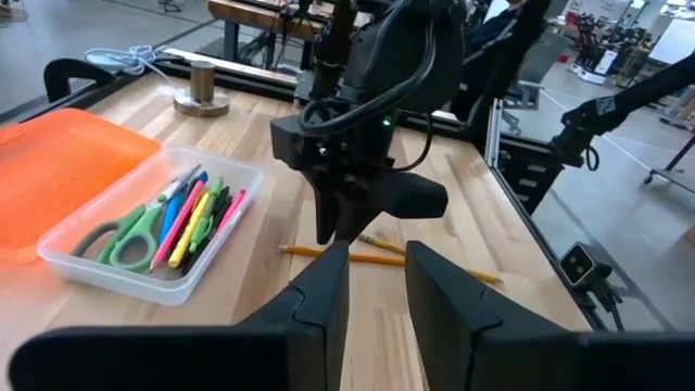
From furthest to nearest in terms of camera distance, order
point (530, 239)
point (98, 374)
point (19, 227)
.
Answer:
point (530, 239) > point (19, 227) > point (98, 374)

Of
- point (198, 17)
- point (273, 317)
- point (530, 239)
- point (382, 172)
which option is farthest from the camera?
point (198, 17)

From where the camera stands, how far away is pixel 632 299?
2001 mm

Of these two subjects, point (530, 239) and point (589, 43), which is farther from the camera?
point (589, 43)

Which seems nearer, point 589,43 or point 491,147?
point 491,147

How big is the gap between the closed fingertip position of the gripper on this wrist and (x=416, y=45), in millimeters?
173

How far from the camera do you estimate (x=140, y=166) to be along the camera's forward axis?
414 millimetres

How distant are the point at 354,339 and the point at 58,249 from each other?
0.904 feet

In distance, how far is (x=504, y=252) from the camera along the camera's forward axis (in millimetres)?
495

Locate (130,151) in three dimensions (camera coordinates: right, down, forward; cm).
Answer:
(-28.8, -6.2, 46.0)

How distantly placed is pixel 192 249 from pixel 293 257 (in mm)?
105

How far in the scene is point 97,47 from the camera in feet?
9.96

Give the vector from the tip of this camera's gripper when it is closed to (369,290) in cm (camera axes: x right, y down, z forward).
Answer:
(1.1, 8.0, 27.1)

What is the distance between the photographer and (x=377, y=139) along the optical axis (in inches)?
11.74

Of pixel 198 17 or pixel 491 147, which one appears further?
pixel 198 17

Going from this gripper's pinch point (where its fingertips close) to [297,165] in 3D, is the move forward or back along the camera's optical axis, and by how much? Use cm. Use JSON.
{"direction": "forward", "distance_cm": 17.5}

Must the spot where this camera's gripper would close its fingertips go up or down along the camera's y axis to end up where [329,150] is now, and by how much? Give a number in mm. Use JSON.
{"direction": "up", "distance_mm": 58}

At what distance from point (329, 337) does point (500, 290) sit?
41.6 centimetres

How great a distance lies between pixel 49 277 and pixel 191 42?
3.88 meters

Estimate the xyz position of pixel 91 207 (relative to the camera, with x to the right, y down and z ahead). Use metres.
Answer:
(-0.255, 0.009, 0.344)

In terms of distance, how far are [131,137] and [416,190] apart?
397mm

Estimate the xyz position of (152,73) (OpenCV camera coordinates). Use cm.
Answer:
(-41.0, -26.1, 72.6)

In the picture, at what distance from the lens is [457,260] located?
45.7cm

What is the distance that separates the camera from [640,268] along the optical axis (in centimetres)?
228.7

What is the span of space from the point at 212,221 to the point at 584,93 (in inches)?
220.22

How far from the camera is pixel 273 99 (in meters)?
0.76

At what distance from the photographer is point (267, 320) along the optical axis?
0.06 meters
